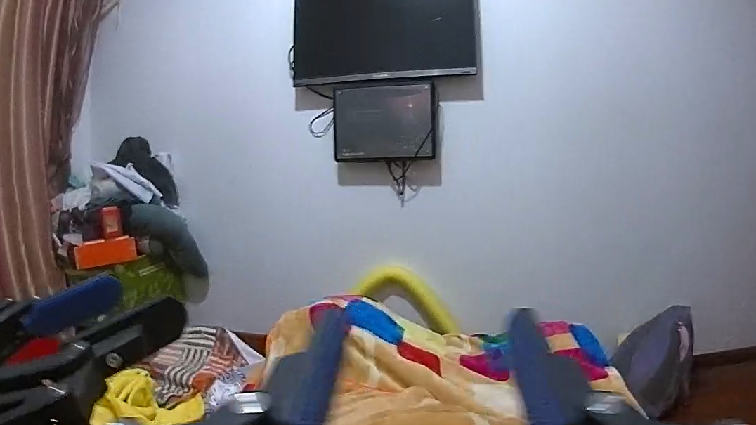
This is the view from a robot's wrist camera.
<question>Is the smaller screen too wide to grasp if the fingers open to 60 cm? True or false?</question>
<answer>False.</answer>
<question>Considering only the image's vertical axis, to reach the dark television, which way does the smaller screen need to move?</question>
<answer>Up.</answer>
